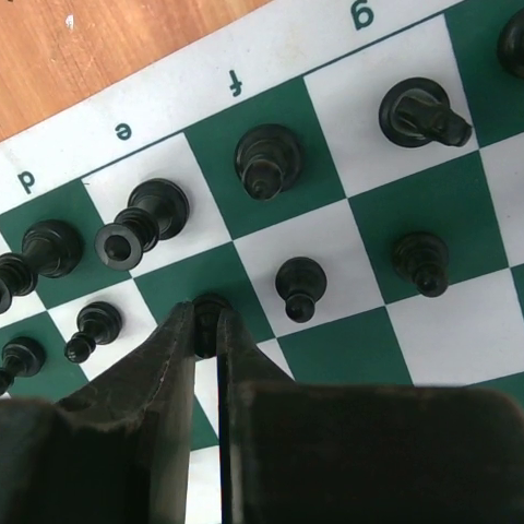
[INFO] grip width for the black pawns: 0.6 inches
[INFO] camera range to the board: 5.2 inches
